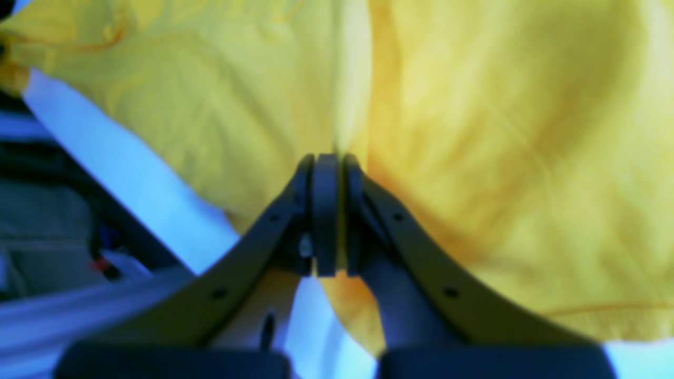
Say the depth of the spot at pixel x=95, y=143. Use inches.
11.3 inches.
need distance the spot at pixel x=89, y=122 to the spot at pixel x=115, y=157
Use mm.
55 millimetres.
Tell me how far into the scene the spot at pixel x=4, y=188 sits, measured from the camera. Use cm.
89.2 centimetres.
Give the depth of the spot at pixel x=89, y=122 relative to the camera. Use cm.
28.9 centimetres.
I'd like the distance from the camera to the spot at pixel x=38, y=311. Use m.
0.204 metres.
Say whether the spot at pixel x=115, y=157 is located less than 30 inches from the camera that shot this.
Yes.
